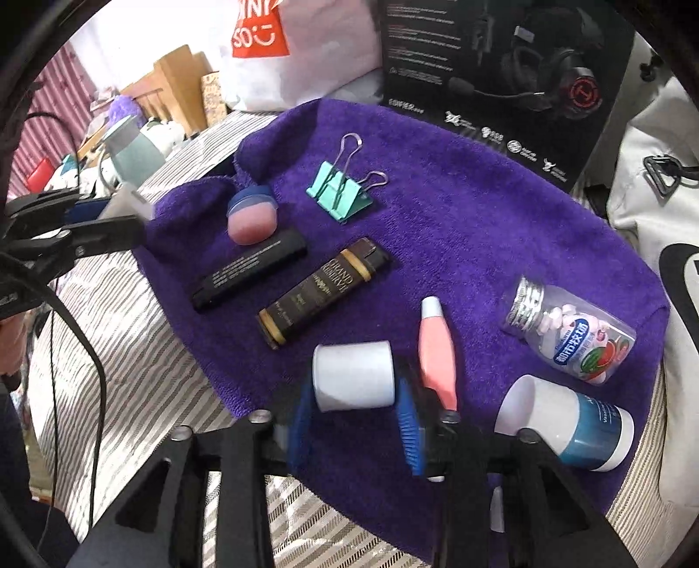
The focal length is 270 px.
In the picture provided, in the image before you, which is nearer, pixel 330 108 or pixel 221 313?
pixel 221 313

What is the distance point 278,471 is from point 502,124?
0.271 meters

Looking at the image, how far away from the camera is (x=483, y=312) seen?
0.443 feet

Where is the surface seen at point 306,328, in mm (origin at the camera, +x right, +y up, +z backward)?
(-26, -16, -140)

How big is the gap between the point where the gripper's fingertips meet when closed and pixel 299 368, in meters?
0.030

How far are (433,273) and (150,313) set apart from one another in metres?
0.204

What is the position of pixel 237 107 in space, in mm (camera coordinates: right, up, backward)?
(-160, 257, -270)

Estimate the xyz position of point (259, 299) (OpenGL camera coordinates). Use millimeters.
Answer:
(-56, -1, -151)

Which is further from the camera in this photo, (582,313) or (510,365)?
(510,365)

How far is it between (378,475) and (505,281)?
0.411ft

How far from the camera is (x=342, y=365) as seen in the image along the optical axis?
0.338ft

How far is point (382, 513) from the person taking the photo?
0.301 ft

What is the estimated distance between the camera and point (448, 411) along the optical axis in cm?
8.2

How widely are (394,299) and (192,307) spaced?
0.117m

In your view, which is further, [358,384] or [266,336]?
[266,336]

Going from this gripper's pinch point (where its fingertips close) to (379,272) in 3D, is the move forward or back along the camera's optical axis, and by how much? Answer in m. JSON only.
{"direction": "forward", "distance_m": 0.021}

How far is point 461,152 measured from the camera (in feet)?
0.518

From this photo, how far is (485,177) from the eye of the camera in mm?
157

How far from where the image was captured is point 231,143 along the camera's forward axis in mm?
250

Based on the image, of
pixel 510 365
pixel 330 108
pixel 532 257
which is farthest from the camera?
pixel 330 108

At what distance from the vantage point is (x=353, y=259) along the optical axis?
0.144 m

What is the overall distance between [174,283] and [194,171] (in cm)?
17.9

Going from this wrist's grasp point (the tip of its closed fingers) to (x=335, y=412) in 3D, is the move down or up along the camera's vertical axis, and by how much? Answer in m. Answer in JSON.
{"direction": "down", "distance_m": 0.018}

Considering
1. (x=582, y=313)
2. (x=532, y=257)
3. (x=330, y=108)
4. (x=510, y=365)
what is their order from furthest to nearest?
(x=330, y=108)
(x=532, y=257)
(x=510, y=365)
(x=582, y=313)

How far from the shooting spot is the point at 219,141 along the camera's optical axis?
0.847 ft

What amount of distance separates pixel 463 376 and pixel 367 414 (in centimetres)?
5.1

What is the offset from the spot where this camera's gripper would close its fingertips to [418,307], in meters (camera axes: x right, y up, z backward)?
(0.032, 0.031, -0.010)
